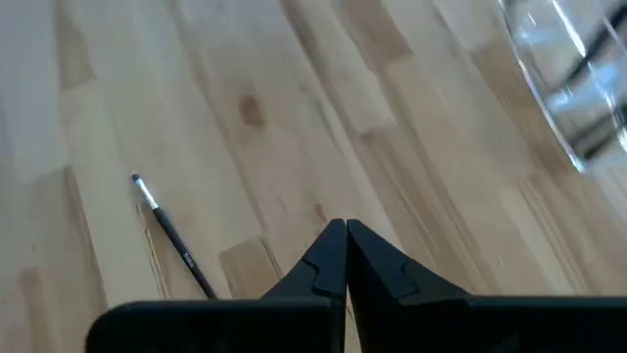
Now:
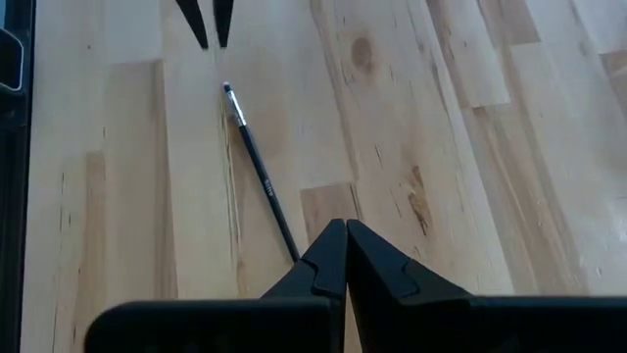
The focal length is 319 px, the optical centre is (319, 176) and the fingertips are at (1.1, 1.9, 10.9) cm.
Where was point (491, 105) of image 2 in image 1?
[377, 127]
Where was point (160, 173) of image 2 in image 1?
[91, 272]
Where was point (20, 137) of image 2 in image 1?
out of view
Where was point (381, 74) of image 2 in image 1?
[271, 126]
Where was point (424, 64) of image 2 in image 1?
[309, 104]
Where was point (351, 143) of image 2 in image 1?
[254, 198]
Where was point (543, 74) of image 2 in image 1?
[420, 84]
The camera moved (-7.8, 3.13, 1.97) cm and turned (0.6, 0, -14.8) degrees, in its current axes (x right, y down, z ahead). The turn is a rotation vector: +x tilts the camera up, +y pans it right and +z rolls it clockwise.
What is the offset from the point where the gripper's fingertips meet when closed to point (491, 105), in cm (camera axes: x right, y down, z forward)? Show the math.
Same point in image 1: (377, 127)
Lens distortion: small
With the camera's turn undone = (377, 127) rotated by (-0.6, 0, 14.8) degrees = (387, 147)
Shift in x = 387 − 491 = -104 px
Pixels from centre = 387 − 319 = 68 px
Depth = (focal length × move right − pixels from centre × move ahead) ÷ shift = (319 × (-7.8) − 68 × 1.97) ÷ (-104) = (-2488.2 − 133.96) ÷ (-104) = -2622.16 ÷ (-104) = 25.2 cm
Right of the camera = (x − centre x) × depth ÷ focal length = (491 − 319) × 25.2 ÷ 319 = 13.6 cm
Down from the camera = (y − centre y) × depth ÷ focal length = (105 − 176) × 25.2 ÷ 319 = -5.6 cm
From the fingertips = (right, down, depth) − fingertips = (13.6, -5.6, 25.2) − (1.1, 1.9, 10.9) = (12.5, -7.5, 14.3) cm
Would the fingertips close on that exact spot? no
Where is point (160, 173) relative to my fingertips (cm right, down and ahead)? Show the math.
Same point in image 1: (91, 272)
Lens distortion: small
With the camera's turn undone = (91, 272) rotated by (-0.6, 0, 14.8) degrees = (73, 214)
Shift in x = 73 − 160 = -87 px
Pixels from centre = 73 − 319 = -246 px
Depth = (focal length × move right − pixels from centre × move ahead) ÷ shift = (319 × (-7.8) − (-246) × 1.97) ÷ (-87) = (-2488.2 − (-484.62)) ÷ (-87) = -2003.58 ÷ (-87) = 23.0 cm
Right of the camera = (x − centre x) × depth ÷ focal length = (160 − 319) × 23.0 ÷ 319 = -11.5 cm
Down from the camera = (y − centre y) × depth ÷ focal length = (173 − 176) × 23.0 ÷ 319 = -0.2 cm
From the fingertips = (right, down, depth) − fingertips = (-11.5, -0.2, 23.0) − (1.1, 1.9, 10.9) = (-12.6, -2.1, 12.1) cm
Would the fingertips close on that exact spot? no
